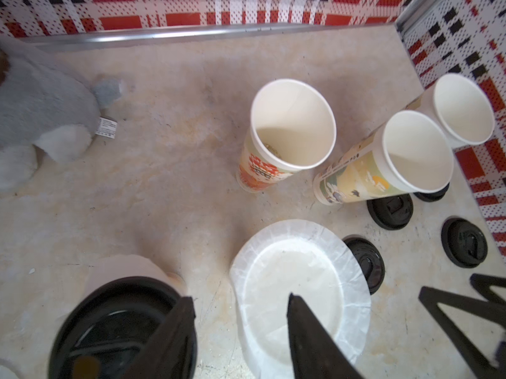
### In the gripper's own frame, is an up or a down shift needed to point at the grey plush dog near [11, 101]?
Up

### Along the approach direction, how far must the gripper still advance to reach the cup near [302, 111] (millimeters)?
188 mm

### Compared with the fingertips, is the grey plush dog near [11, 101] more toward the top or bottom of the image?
Top

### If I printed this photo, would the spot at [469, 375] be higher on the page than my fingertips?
No

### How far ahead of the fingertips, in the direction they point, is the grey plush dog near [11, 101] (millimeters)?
171 mm

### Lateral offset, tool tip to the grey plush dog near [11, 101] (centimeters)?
Left by 23.5 cm

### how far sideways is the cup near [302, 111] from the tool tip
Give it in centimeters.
Right by 7.1 cm

